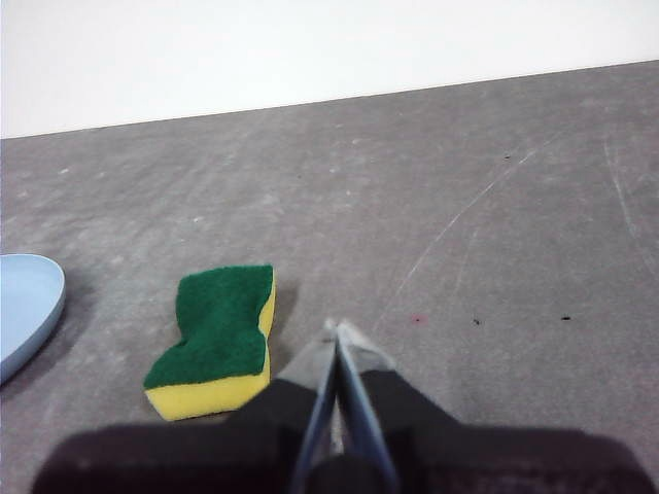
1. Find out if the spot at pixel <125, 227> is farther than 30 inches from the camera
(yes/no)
no
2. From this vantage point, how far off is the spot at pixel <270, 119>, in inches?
approximately 28.2 inches
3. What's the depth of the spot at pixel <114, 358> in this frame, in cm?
approximately 32.1 centimeters
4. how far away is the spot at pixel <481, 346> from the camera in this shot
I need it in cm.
approximately 28.1 centimeters
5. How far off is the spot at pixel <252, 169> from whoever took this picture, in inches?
approximately 22.1 inches
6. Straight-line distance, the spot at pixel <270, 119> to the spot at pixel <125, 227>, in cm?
approximately 31.5 centimeters
